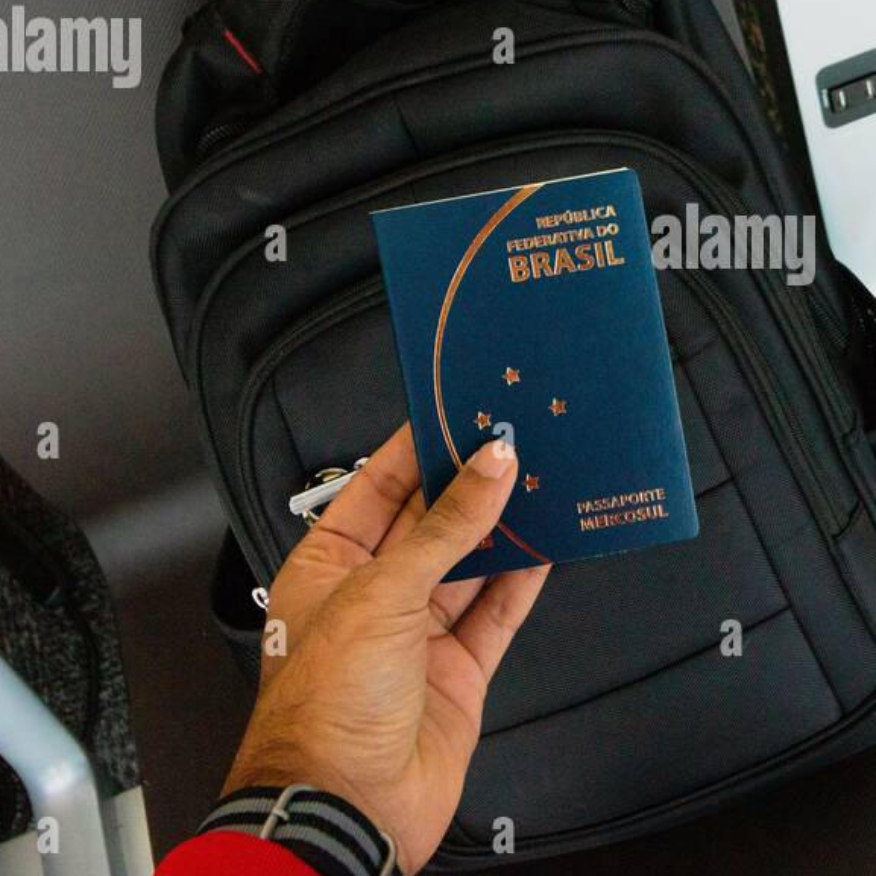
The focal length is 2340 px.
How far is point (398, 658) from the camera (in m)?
0.803
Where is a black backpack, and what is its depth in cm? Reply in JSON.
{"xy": [752, 346], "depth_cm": 89.8}
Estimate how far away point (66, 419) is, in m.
1.019
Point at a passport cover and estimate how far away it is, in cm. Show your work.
Location: (541, 363)
Opposite edges: (485, 193), (608, 553)
Span in the image = √((608 − 485)² + (553 − 193)²) = 380 px
Physical span ≈ 13.3 cm
Distance from the camera = focal length × physical span ÷ span in the image = 2340 × 13.3 ÷ 380 = 81.9 cm
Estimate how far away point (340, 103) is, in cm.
86.4
